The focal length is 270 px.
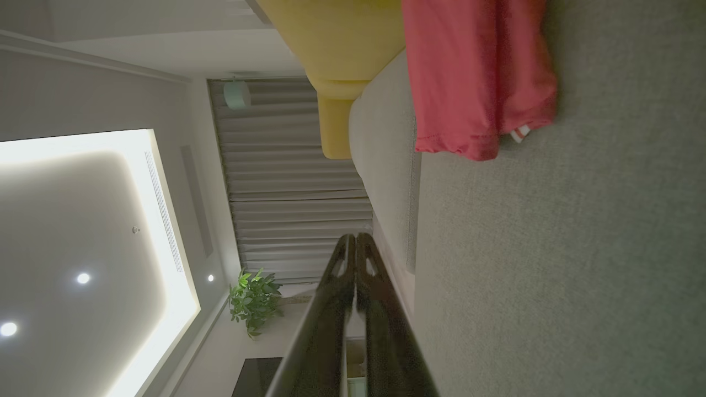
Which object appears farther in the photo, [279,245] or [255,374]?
[279,245]

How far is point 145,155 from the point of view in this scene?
8.818 feet

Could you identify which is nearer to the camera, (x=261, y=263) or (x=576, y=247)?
(x=576, y=247)

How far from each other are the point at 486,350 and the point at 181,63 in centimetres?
296.7

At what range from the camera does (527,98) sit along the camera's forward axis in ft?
0.459

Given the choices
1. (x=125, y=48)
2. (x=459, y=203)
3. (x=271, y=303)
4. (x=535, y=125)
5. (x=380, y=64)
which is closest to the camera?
(x=535, y=125)

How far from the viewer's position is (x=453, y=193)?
0.854 feet

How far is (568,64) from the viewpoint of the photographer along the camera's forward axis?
0.127 m

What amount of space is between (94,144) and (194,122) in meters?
1.288

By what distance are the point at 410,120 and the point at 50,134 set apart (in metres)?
2.394

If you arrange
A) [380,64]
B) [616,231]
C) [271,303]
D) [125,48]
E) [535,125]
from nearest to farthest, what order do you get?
[616,231] → [535,125] → [380,64] → [125,48] → [271,303]

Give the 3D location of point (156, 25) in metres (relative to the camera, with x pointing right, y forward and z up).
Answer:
(-1.095, 1.454, 1.086)

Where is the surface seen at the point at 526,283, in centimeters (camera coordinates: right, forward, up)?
(10.4, 16.3, -3.8)

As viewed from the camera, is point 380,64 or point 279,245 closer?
point 380,64

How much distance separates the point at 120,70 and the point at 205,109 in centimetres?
114.9

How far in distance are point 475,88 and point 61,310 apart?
113.19 inches

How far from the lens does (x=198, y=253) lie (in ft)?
11.440

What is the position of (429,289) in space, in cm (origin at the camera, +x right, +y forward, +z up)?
(9.5, 34.2, -8.7)

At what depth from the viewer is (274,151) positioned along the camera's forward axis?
3.501m

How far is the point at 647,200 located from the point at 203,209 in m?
4.084

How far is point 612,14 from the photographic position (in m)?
0.104

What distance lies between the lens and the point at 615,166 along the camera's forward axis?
0.356 ft

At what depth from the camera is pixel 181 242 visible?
3.102m
